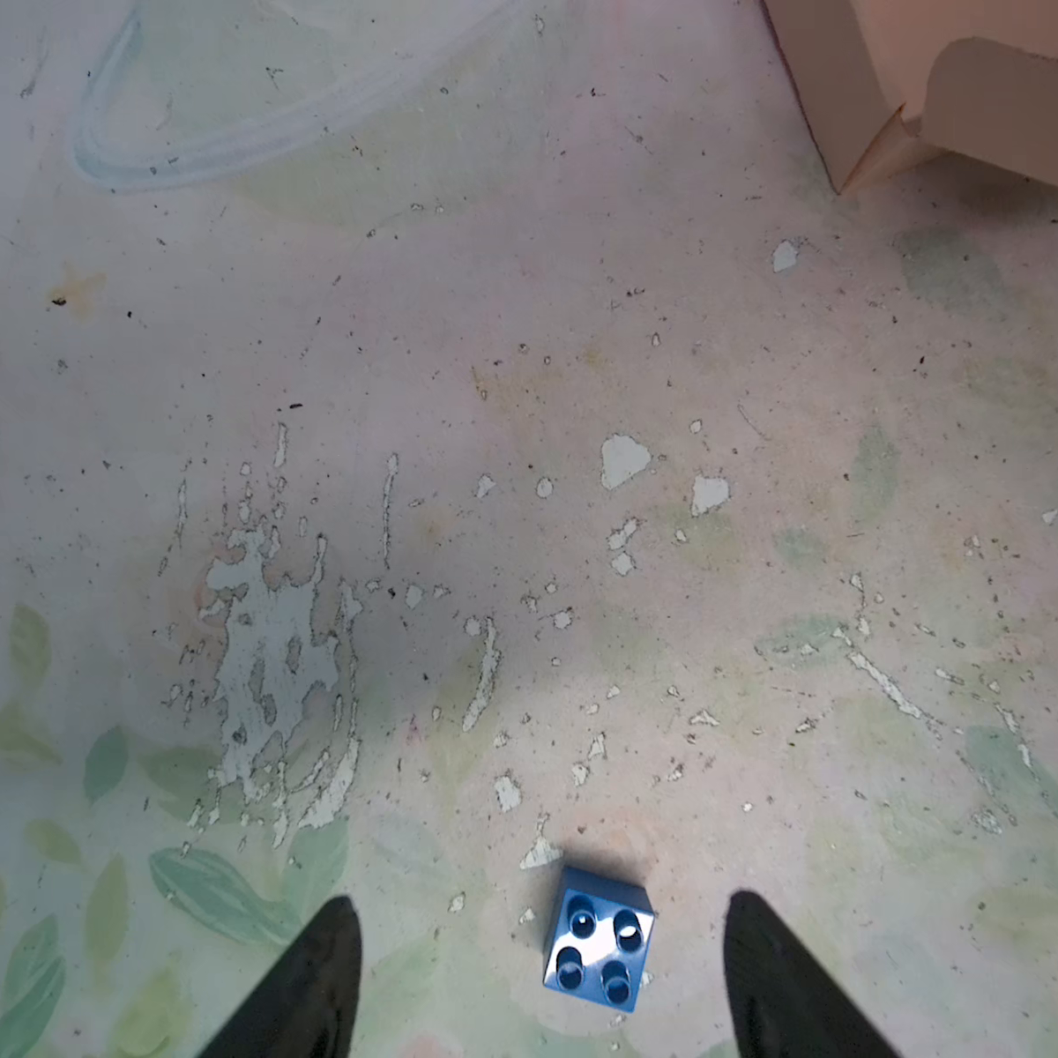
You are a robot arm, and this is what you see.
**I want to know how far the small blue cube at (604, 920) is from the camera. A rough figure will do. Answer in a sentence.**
Along the camera's viewing axis, the small blue cube at (604, 920) is 20 centimeters out.

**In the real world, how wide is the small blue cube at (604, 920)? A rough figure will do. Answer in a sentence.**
The width of the small blue cube at (604, 920) is 3 centimeters.

